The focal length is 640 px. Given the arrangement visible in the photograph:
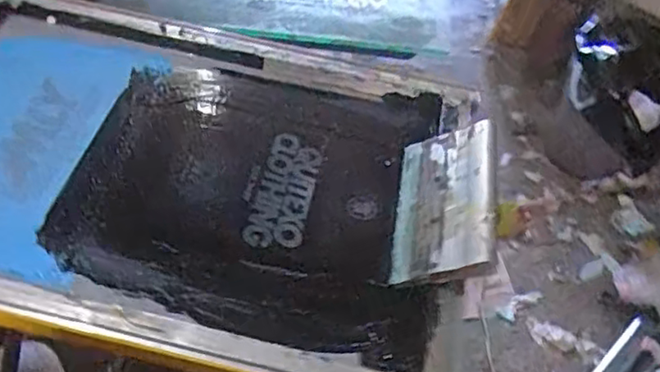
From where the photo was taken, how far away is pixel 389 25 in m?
1.155

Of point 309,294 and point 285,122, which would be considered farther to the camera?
point 285,122

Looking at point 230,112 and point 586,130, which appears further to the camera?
point 586,130

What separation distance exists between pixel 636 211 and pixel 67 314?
1876 millimetres

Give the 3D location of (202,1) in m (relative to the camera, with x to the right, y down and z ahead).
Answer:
(-0.234, -0.336, 1.178)

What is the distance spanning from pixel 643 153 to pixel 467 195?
1.472 m

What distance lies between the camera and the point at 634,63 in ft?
6.015

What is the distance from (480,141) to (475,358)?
3.315 ft

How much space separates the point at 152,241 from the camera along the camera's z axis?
706 mm

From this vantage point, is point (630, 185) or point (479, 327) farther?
point (630, 185)

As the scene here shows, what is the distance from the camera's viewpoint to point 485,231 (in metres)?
0.698

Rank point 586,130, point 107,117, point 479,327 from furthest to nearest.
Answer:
point 586,130
point 479,327
point 107,117

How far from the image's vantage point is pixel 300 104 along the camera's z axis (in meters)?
0.917

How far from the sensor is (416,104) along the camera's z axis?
92.9cm

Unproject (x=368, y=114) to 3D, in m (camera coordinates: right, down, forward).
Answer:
(0.053, -0.100, 0.922)

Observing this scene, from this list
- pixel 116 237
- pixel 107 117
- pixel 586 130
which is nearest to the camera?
pixel 116 237

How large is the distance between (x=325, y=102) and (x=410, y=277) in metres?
0.329

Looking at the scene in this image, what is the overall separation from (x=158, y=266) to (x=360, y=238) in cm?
24.2

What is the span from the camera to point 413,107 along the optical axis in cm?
92.6

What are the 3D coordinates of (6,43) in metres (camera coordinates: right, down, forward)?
(-0.441, -0.193, 0.850)

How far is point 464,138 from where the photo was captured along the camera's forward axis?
0.825 meters

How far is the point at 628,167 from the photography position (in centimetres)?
203.3

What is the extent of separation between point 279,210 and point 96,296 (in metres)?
0.243
